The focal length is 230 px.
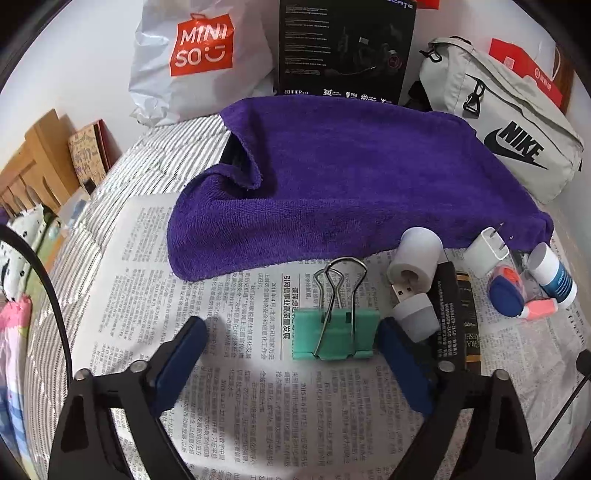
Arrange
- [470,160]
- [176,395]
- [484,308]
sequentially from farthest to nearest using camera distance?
1. [470,160]
2. [484,308]
3. [176,395]

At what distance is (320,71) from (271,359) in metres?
0.387

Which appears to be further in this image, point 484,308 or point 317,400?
point 484,308

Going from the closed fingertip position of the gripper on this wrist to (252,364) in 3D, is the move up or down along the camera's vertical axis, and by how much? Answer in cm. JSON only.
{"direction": "down", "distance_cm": 2.0}

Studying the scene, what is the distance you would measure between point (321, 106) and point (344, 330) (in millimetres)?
256

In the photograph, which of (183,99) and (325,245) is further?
(183,99)

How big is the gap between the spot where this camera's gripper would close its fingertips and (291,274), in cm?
2.5

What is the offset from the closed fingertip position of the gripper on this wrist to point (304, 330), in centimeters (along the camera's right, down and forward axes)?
(0.6, 0.0, -2.7)

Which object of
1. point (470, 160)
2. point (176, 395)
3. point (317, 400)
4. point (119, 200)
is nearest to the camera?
point (176, 395)

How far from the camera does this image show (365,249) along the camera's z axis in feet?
0.448

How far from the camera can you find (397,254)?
12.3 centimetres

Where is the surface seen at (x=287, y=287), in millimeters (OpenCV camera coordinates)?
(-3, 18, 131)

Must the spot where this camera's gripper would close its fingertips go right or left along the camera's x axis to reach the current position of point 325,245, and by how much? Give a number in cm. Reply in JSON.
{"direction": "right", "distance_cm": 2.0}

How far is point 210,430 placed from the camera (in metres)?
0.082

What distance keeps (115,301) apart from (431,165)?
0.321 m

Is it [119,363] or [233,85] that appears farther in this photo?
[233,85]

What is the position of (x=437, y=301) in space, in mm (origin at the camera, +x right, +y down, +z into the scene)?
(86, 26, 113)

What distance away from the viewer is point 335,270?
137mm

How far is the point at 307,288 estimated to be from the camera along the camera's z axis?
0.130 meters

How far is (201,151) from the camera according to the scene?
22.2 centimetres

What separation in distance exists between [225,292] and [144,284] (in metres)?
0.059

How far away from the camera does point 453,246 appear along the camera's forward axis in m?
0.141

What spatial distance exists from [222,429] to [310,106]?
12.27 inches

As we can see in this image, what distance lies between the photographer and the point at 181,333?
0.290 ft

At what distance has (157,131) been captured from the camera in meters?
0.273

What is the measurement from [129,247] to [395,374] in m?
0.191

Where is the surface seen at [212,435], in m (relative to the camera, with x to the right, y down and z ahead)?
(-0.039, 0.088, 0.080)
